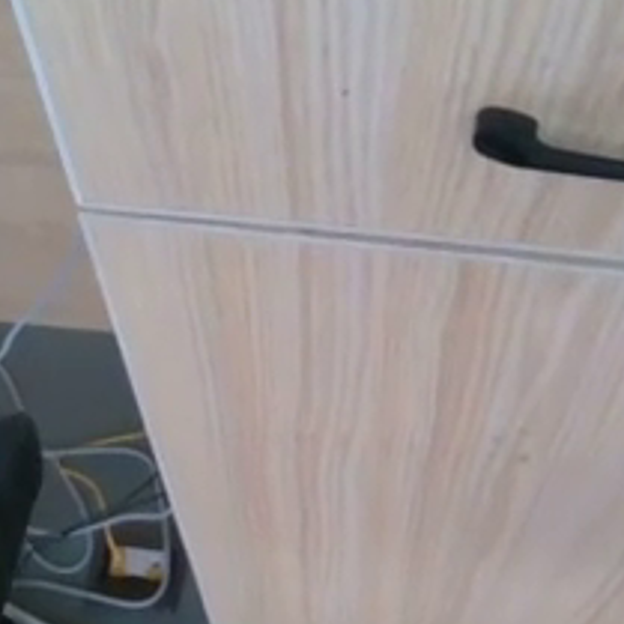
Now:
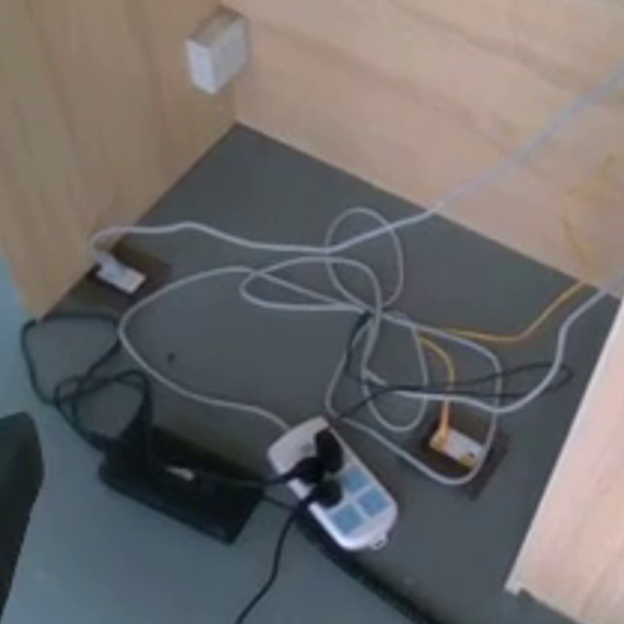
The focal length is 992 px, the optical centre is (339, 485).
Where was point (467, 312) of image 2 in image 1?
[100, 418]
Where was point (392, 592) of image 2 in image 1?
out of view
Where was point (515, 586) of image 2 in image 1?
out of view
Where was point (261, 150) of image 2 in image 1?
out of view
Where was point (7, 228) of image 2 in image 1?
out of view
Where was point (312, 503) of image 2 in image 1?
out of view
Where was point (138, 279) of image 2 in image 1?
out of view
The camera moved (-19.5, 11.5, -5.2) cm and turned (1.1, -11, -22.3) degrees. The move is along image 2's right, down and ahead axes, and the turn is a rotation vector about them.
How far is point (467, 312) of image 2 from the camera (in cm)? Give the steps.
Match in image 1: (100, 418)
Lens distortion: small
Corrected for the turn = (100, 418) rotated by (-1.1, 11, 22.3) degrees = (329, 391)
Disparity in x = 329 - 467 = -138 px
Pixels from centre = 329 - 339 = -10 px
Depth = (focal length * move right - pixels from centre * move ahead) / disparity = (992 * (-19.5) - (-10) * (-5.2)) / (-138) = (-19344 - 52) / (-138) = -19396 / (-138) = 140.6 cm
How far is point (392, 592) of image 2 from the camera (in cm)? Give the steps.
Match in image 1: out of view, so can't triangulate
Depth by eye ~ 122.4 cm
